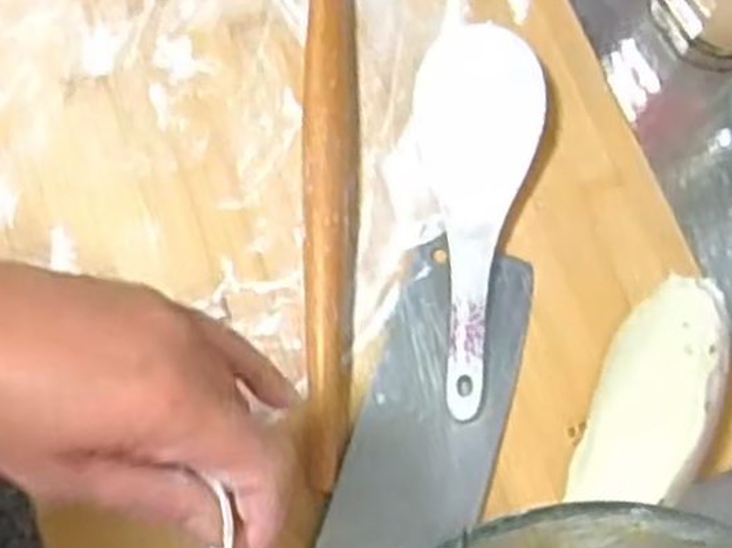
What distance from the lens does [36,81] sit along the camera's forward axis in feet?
1.893

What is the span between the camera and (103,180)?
1.857 feet

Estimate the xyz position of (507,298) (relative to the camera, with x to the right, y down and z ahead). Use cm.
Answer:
(7.2, 1.2, 55.0)

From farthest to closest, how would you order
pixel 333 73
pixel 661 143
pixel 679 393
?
pixel 661 143
pixel 333 73
pixel 679 393

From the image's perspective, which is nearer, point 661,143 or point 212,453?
point 212,453

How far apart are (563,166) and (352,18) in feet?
0.470

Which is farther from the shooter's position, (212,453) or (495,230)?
(495,230)

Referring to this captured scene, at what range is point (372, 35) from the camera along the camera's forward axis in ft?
1.928

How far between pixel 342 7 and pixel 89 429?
1.125 ft

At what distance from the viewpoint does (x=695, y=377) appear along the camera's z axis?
1.661 ft

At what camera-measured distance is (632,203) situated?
585mm

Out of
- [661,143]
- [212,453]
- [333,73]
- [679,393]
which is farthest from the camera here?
[661,143]

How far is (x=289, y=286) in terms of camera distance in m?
0.554

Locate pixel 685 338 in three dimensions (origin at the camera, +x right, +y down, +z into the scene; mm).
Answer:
(153, 30, 517)

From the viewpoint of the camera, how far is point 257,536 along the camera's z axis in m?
0.338

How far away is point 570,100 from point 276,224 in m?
0.176

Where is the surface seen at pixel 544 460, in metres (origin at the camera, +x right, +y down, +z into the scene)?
(0.088, 0.091, 0.536)

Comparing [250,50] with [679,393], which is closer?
[679,393]

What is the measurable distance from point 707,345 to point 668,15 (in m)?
0.206

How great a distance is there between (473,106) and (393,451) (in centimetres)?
18.1

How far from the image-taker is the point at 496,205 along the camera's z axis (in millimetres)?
547

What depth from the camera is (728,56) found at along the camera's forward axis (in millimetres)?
603
